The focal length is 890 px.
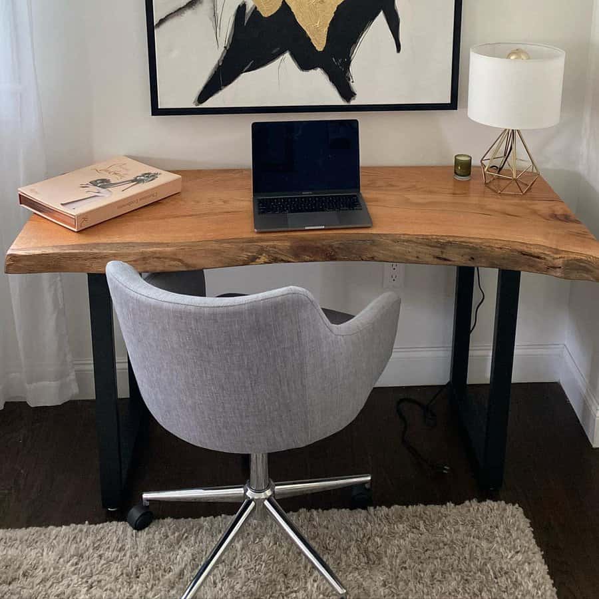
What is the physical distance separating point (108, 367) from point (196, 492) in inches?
15.3

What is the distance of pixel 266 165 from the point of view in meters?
2.33

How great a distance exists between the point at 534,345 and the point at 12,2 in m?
1.87

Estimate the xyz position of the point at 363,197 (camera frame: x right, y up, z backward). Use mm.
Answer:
(171, 271, -2365)

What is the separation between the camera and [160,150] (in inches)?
102

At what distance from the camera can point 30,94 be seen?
7.82ft

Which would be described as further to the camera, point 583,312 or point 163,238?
point 583,312

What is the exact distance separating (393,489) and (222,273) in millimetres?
834

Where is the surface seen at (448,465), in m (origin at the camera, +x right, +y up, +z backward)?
(0.43, -0.48, -2.55)

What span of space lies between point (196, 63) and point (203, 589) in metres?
1.38

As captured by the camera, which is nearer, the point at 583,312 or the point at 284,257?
the point at 284,257

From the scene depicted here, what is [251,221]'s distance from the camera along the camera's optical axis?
222 cm

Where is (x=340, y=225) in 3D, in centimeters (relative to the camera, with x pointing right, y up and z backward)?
(10, 18, -217)

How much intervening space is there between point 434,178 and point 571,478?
0.93 metres

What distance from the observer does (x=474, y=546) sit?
221 centimetres

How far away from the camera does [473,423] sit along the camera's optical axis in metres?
2.62

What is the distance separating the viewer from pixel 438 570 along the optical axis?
2.14m

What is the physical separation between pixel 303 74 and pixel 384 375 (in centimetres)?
102

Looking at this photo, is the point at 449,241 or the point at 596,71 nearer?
the point at 449,241

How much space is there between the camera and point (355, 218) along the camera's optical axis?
221 centimetres

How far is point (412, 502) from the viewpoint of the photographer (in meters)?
2.39
